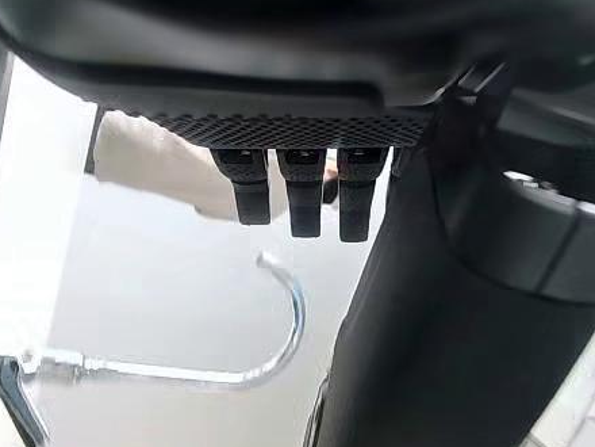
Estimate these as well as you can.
- I want the one farther from the camera, pixel (484, 324) or pixel (4, 167).
- Pixel (4, 167)
- I want the one farther from the camera, pixel (399, 128) or pixel (572, 117).
- Pixel (399, 128)
- Would you say pixel (417, 161) lies more than 30 millimetres from where the camera is? Yes or no?
- Yes
- please estimate depth for pixel (528, 416)
In millimeters, please.
- 63 millimetres
- From where this photo was taken, how far away is pixel (334, 69), in millimeters?
- 53 millimetres
- Distance, pixel (4, 167) to pixel (399, 128), in millimeters?
- 547 millimetres
- What is the distance between pixel (334, 69) and pixel (484, 324), measured point to point, in millimeters?
- 42 millimetres
